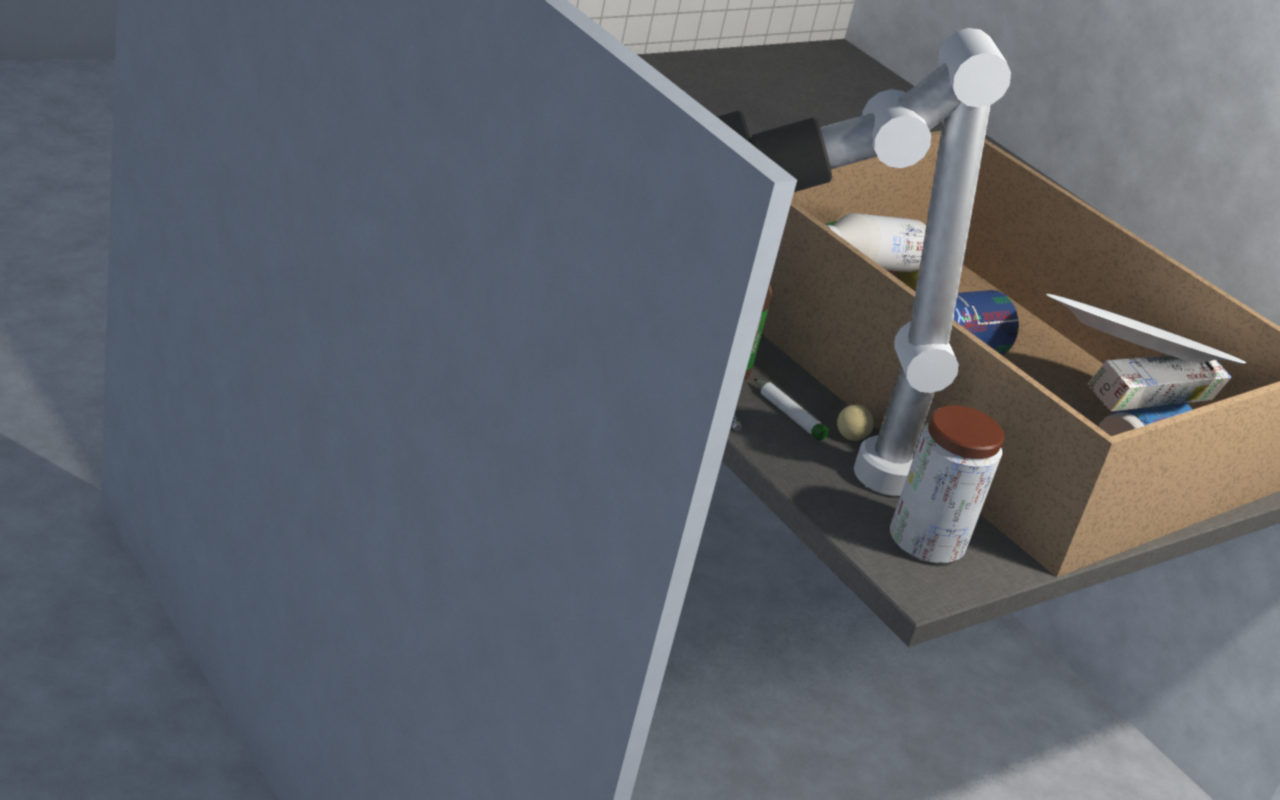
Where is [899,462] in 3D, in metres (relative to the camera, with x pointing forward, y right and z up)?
(1.868, 0.274, -0.066)

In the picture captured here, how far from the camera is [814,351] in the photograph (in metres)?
2.042

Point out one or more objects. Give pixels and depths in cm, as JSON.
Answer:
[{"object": "bottle", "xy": [884, 239], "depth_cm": 208.5}, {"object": "ball", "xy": [855, 422], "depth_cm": 192.8}]

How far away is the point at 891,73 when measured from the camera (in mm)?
2899

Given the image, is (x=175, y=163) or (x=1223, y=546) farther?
(x=1223, y=546)

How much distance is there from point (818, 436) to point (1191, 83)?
888mm

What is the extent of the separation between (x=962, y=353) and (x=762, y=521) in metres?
1.152

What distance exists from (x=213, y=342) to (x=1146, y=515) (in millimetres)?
1122

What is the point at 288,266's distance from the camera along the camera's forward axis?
6.392 feet

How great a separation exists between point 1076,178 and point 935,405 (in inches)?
33.92

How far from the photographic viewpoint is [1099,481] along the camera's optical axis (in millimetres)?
1751

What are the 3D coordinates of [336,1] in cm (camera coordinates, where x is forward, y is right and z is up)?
(174.0, -29.9, 39.2)

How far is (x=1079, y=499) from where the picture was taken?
1.769 metres

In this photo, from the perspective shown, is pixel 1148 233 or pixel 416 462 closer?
pixel 416 462

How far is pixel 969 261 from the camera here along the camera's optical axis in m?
2.350

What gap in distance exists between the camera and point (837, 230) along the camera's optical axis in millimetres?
2059

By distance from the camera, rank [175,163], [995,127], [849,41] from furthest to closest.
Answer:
[849,41] > [995,127] > [175,163]

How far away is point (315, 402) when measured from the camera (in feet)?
6.400
